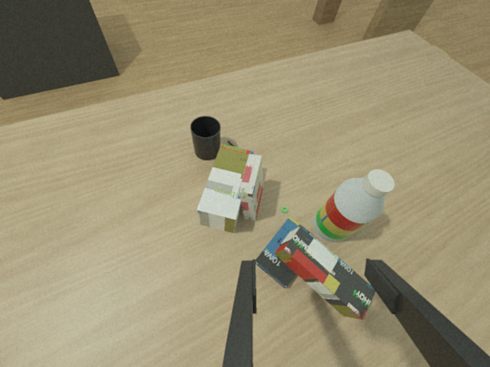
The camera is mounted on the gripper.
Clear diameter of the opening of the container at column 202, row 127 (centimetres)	5 centimetres
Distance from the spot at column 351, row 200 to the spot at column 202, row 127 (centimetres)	27 centimetres
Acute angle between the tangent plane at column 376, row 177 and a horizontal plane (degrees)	0 deg
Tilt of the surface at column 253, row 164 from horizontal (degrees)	11 deg
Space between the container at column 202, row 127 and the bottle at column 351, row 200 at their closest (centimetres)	20 centimetres
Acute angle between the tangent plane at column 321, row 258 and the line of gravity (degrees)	80 deg
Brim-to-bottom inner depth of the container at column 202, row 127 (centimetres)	6 centimetres
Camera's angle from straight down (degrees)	31 deg
